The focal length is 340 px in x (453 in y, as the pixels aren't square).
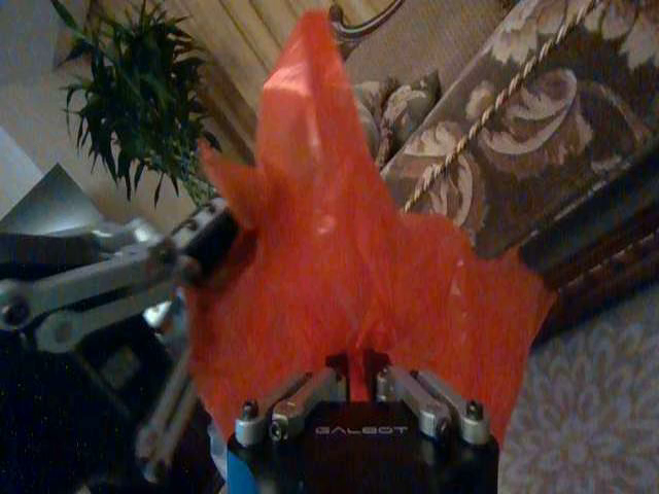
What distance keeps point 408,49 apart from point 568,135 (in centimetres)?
94.6

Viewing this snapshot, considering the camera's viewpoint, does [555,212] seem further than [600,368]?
No

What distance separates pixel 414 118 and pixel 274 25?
56.87 inches

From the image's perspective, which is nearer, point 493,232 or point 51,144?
point 493,232

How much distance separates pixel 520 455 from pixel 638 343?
10.21 inches

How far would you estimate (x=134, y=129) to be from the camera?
170.0 centimetres

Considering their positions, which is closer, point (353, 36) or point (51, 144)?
point (353, 36)

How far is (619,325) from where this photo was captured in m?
0.64

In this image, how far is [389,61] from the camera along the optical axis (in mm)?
1346

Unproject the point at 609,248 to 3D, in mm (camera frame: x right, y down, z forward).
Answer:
(489, -7, 587)

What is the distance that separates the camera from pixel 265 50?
2.20 meters

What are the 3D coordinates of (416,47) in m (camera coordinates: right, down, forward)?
(0.318, -0.589, 1.271)

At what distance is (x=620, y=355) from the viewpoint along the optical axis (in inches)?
24.06

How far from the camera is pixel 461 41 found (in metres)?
1.16

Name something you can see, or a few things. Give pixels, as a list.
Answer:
- film (340, 257)

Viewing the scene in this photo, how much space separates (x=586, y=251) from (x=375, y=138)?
0.51 m

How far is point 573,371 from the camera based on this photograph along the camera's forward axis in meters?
0.67

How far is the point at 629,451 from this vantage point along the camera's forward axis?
52.4cm
